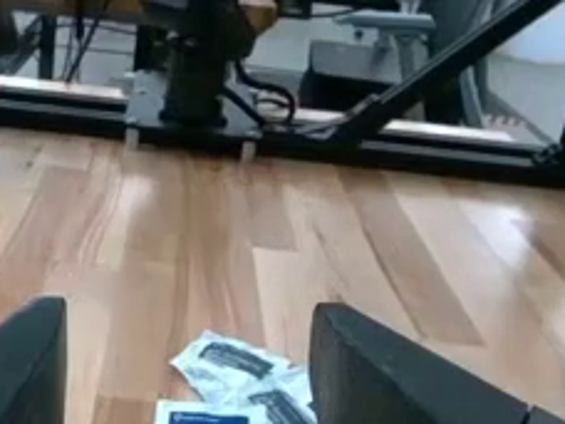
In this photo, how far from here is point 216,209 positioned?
633mm

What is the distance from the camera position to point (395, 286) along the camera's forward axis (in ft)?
1.830

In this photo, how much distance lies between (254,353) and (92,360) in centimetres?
8.8

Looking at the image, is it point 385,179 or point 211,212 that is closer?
point 211,212

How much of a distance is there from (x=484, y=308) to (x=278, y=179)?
9.12 inches

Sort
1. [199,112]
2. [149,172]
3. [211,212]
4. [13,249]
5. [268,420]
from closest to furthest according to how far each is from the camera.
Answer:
[268,420] → [13,249] → [211,212] → [149,172] → [199,112]

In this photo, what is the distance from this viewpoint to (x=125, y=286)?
19.35 inches

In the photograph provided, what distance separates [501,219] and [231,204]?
0.748 ft

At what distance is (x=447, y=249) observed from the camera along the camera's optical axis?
0.633 metres

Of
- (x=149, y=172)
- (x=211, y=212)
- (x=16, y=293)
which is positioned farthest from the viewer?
(x=149, y=172)

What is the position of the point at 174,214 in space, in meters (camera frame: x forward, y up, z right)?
(0.609, -0.002, -0.083)

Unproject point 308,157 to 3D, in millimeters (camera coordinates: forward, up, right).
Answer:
(775, 51, 21)

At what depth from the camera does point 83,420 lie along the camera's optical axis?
1.203ft

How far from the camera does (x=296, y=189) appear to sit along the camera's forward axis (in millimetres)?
703

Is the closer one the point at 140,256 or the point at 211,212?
the point at 140,256

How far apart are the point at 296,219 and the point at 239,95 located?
0.667 ft

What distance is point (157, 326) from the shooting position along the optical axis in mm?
458

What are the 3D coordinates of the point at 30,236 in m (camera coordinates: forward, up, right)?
(0.532, -0.017, -0.172)

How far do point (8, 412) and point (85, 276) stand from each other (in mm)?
440

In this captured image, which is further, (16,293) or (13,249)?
(13,249)

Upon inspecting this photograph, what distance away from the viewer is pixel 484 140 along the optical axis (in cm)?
84.3

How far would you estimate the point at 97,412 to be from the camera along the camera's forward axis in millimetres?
373

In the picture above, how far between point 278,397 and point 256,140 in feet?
1.254
